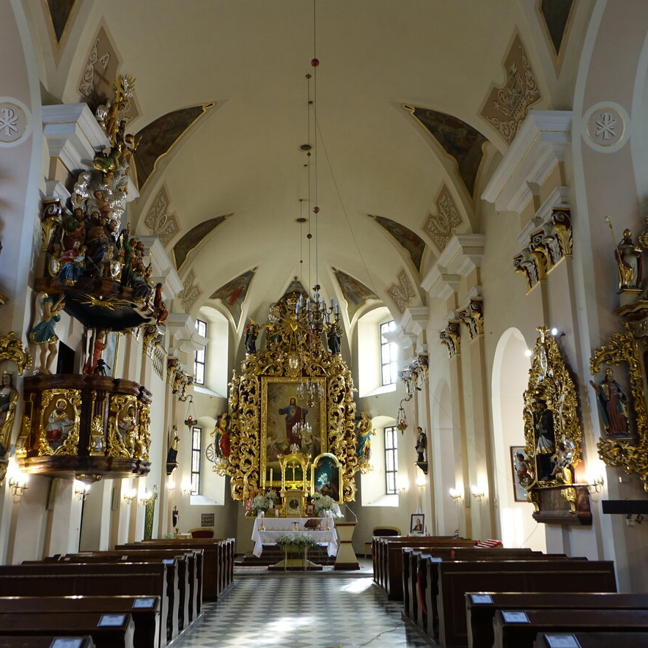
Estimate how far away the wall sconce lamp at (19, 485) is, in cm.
748.0
